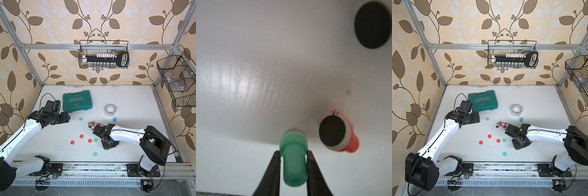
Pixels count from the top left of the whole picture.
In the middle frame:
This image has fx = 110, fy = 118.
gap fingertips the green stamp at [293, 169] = 2.1 cm
